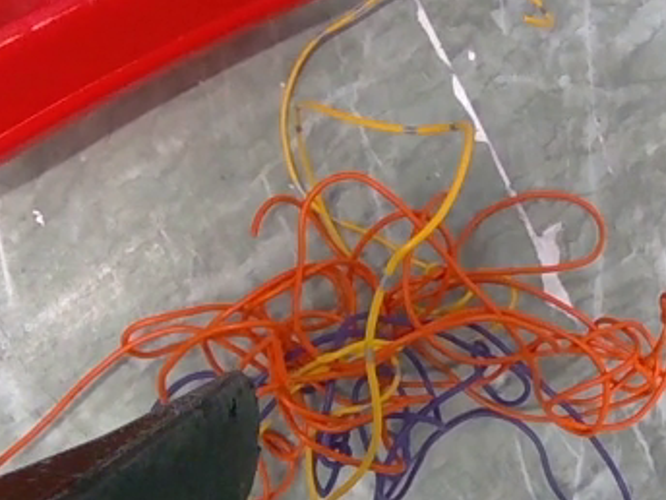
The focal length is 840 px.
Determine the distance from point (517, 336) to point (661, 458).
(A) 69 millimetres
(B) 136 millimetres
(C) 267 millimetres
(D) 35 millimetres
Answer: (A) 69 millimetres
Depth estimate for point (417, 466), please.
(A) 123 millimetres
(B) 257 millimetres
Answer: (B) 257 millimetres
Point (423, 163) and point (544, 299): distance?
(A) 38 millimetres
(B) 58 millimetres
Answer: (B) 58 millimetres
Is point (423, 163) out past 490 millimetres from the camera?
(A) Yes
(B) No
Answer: (B) No
